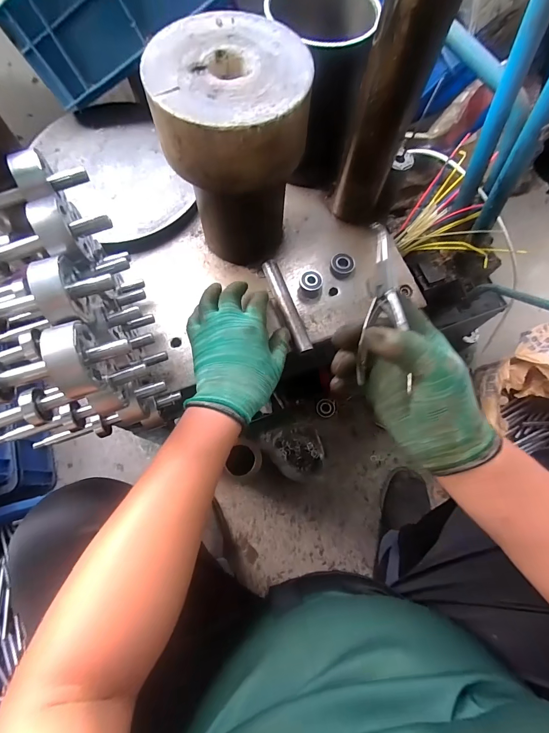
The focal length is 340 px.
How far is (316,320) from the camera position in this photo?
46.5cm

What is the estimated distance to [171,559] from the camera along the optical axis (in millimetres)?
307

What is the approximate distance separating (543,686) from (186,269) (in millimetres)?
612

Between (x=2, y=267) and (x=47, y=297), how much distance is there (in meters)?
0.070

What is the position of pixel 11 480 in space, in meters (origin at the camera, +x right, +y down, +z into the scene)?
(-0.505, 0.219, 0.659)

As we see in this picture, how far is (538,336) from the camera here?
30.42 inches

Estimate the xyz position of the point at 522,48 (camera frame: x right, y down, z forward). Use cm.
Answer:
(27.9, -35.6, 38.5)

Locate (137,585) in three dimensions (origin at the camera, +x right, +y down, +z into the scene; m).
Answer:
(-0.114, 0.182, 0.285)

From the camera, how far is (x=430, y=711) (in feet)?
0.795

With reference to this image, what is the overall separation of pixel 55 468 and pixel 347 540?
69.7cm

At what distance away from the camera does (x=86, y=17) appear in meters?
0.445

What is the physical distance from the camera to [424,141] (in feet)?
1.996

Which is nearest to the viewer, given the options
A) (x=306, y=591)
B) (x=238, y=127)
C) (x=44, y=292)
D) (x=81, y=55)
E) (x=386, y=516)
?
(x=44, y=292)

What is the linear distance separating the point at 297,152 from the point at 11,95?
77.3cm

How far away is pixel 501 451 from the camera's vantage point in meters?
0.272

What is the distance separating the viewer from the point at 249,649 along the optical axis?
0.330m

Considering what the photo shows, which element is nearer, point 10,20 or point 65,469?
point 10,20

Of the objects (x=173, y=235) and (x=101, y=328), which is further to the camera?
(x=173, y=235)

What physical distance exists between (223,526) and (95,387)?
24.90 inches

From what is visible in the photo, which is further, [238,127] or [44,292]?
[238,127]

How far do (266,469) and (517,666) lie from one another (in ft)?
1.766

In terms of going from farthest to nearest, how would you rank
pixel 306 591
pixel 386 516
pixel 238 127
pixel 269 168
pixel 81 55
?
pixel 386 516, pixel 81 55, pixel 306 591, pixel 269 168, pixel 238 127

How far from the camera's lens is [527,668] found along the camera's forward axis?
1.134 feet
